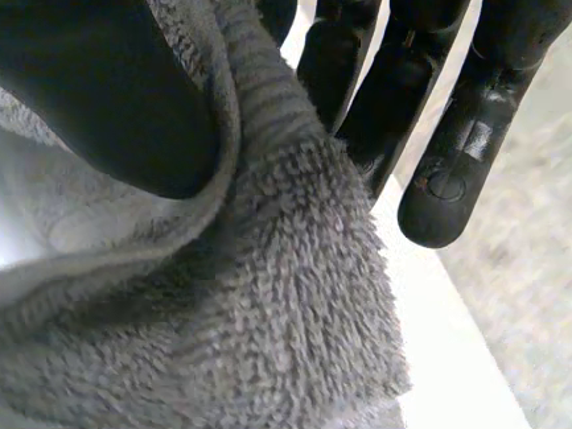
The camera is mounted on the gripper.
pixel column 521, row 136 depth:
635 mm
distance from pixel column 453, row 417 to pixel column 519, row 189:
287 mm
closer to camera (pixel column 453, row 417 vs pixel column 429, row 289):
pixel column 453, row 417
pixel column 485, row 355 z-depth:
654 mm
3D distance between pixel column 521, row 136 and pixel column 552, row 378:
295 mm
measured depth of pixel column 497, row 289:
659 mm
